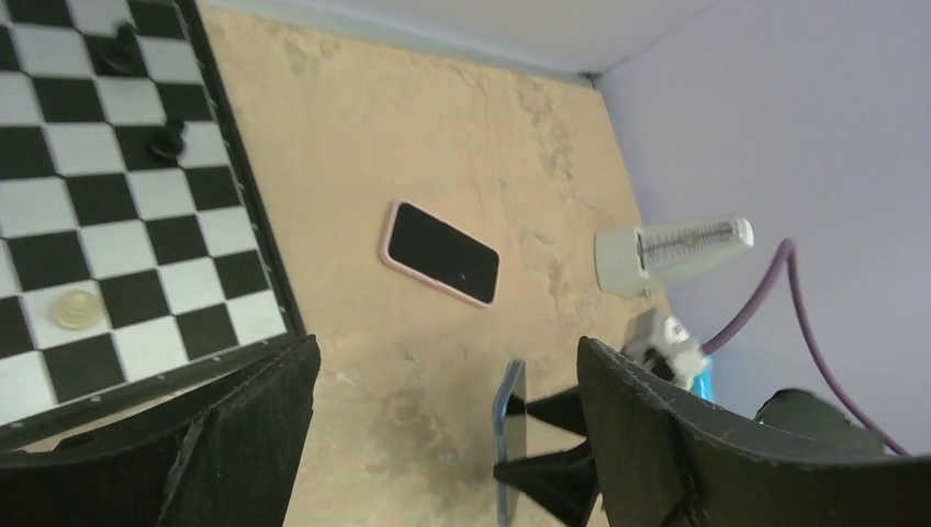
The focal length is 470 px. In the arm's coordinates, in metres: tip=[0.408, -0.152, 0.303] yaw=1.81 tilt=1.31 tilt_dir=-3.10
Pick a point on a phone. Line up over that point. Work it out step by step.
Phone: pixel (432, 251)
Going straight down, the gripper lands at: (236, 413)
Error right in the image: about 0.164 m
Error up in the image: about 0.178 m
Image right, in the arm's axes = (cos(yaw), sin(yaw)) = (cos(1.81), sin(1.81)) = (-0.237, 0.972)
Image up, in the arm's axes = (-sin(yaw), cos(yaw)) = (-0.972, -0.237)
Move = error right * image right + error up * image up = 0.164 * (-0.237, 0.972) + 0.178 * (-0.972, -0.237) = (-0.212, 0.117) m
Target = tip + move = (0.408, -0.152) + (-0.212, 0.117) = (0.196, -0.035) m
Length of the move = sqrt((-0.212)^2 + 0.117^2) = 0.242 m
Lined up already (within 0.02 m)? 0.242 >= 0.02, so no
